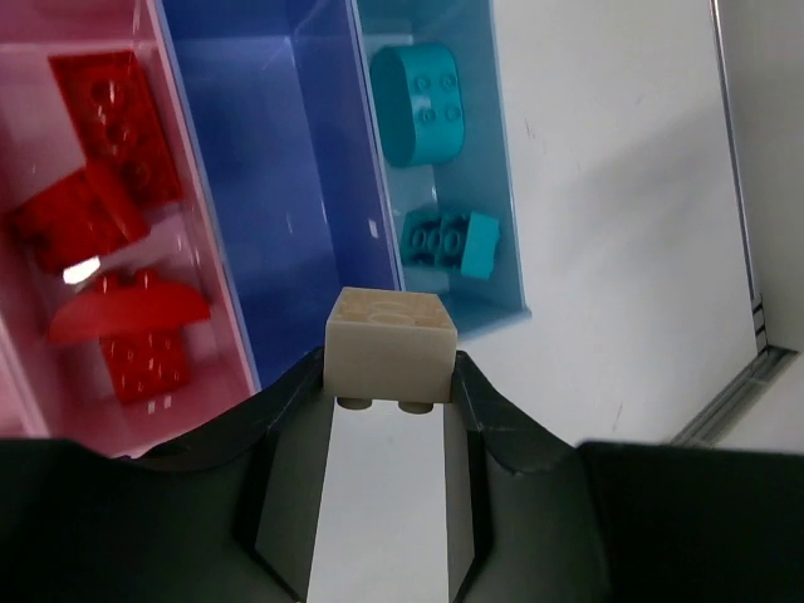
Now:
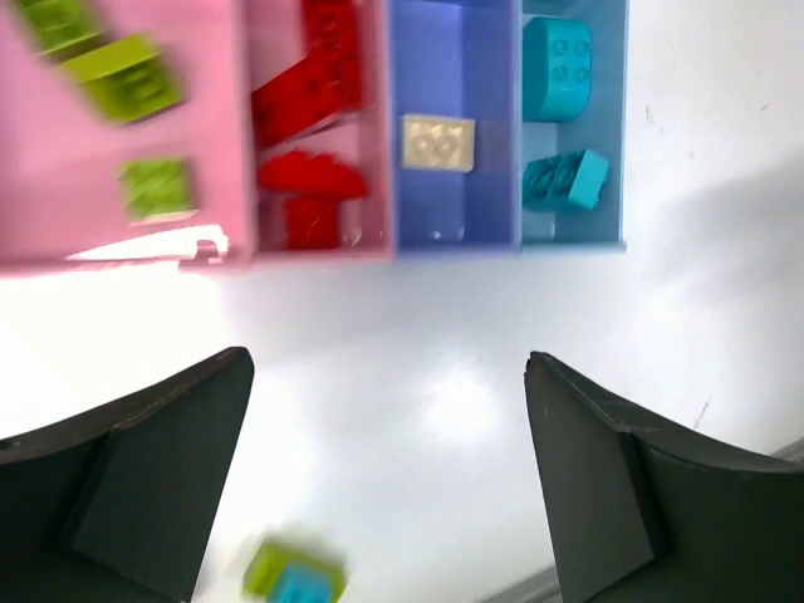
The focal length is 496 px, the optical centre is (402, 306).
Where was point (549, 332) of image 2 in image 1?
hidden
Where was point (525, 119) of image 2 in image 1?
[393, 170]
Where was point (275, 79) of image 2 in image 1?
[42, 195]
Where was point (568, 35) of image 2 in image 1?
[429, 69]
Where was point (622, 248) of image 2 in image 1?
[529, 314]
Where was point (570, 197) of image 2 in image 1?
[463, 271]
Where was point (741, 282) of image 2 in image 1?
[638, 282]
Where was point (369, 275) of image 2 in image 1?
hidden
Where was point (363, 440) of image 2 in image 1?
hidden
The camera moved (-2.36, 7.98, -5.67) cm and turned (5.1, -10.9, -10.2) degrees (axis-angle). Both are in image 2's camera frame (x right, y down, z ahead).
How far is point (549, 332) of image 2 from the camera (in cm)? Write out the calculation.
In image 1: hidden, so can't triangulate
Depth by eye ≈ 38.2 cm
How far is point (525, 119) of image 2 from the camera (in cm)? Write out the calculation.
In image 1: (393, 170)
Lens distortion: small
Corrected for the turn = (393, 170) rotated by (-5.1, 10.9, 10.2) degrees = (508, 223)
Parallax in y = 223 - 119 = 104 px
Pixels from centre = 223 - 306 = -83 px
Depth = (focal length * move down - pixels from centre * move ahead) / parallax = (496 * 7.98 - (-83) * (-5.67)) / 104 = (3958.08 - 470.61) / 104 = 3487.47 / 104 = 33.5 cm
